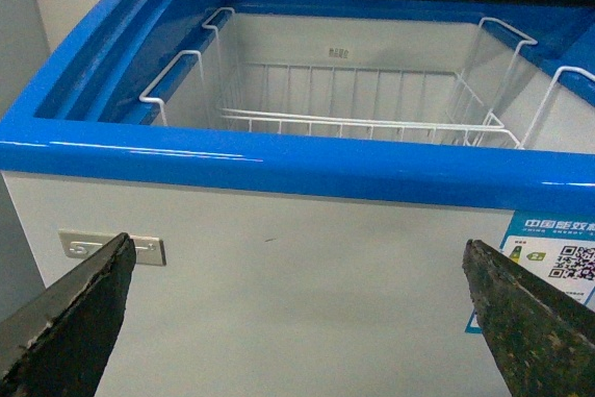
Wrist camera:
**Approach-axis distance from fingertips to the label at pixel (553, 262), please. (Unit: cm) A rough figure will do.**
10cm ahead.

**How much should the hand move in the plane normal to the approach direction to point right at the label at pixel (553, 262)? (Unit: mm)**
Go 163mm right and 101mm down.

